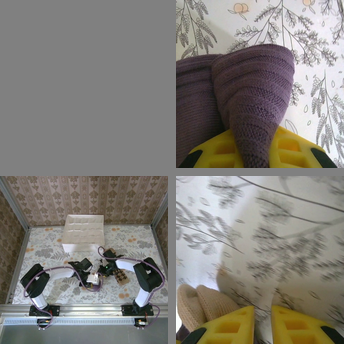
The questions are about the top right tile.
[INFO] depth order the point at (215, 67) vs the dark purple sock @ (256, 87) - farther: the point at (215, 67)
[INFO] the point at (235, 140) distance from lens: 6.0 centimetres
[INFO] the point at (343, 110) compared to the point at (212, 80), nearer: the point at (212, 80)
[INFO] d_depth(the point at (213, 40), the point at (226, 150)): 5.0 centimetres
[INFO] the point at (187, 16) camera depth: 12.1 centimetres
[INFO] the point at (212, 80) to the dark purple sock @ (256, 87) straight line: 3.7 centimetres
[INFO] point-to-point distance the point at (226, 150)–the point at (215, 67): 5.1 centimetres
